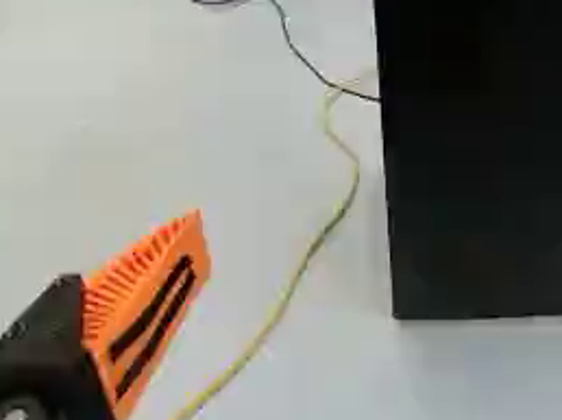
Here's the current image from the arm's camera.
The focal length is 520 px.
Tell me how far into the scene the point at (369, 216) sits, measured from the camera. ~122.7 cm
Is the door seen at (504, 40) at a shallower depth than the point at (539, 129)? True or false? true
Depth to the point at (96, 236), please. ~134.5 cm
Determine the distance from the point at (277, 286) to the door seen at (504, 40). ~75.0 cm
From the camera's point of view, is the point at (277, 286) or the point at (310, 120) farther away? the point at (310, 120)
